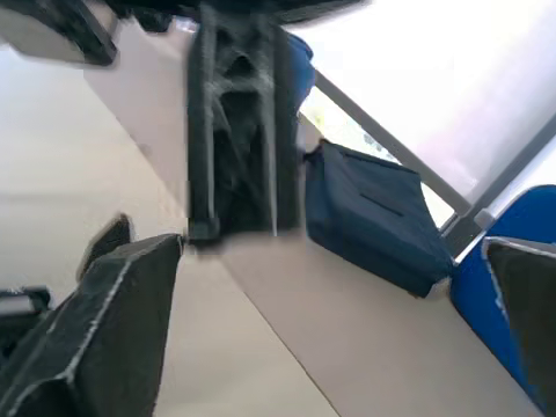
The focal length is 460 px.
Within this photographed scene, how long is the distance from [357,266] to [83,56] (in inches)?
17.15

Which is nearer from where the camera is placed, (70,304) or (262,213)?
(70,304)

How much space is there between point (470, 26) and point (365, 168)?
41.4 cm

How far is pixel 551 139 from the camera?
752 mm

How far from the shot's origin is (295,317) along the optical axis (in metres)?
0.395

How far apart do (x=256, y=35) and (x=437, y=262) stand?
0.468 meters

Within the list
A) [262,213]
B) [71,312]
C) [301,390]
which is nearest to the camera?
[71,312]

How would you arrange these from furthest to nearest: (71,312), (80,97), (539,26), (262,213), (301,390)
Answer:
(539,26), (80,97), (301,390), (262,213), (71,312)

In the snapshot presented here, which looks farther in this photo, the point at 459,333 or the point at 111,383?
the point at 459,333

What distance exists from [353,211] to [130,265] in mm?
436

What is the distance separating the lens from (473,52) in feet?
2.709

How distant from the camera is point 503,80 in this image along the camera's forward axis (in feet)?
2.614

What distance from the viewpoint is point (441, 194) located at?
859mm

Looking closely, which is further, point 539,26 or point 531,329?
point 539,26

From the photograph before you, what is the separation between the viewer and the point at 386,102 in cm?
92.5

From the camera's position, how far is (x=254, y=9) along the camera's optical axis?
0.101m

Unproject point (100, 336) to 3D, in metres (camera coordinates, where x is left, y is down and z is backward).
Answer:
(0.025, 0.018, -0.065)

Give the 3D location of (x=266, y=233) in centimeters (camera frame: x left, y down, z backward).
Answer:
(0.2, 0.5, -9.5)

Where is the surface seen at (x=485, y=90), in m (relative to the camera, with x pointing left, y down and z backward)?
(-0.389, -0.220, -0.815)

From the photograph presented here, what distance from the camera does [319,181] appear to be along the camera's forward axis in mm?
562

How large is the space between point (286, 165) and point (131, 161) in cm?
38.4

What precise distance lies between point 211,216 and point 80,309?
3.2cm

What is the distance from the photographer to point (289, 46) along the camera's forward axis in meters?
0.099
